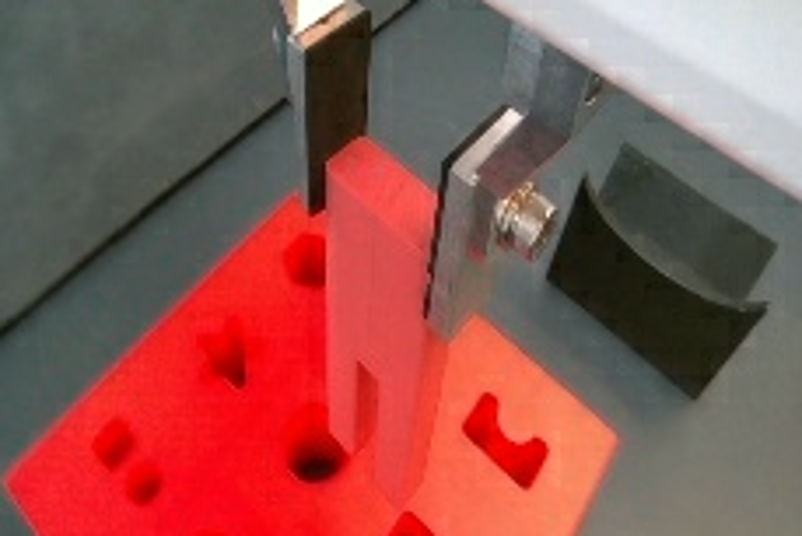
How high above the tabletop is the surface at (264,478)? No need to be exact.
2 inches.
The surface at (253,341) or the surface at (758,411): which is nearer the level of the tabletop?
The surface at (758,411).
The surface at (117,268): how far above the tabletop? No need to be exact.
0 inches.
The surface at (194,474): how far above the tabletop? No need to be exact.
2 inches.
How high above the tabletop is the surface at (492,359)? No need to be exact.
2 inches.
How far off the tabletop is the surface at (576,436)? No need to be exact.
2 inches.
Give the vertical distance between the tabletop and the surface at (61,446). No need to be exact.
2 inches.
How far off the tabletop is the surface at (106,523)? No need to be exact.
2 inches.
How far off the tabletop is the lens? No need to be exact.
12 inches.
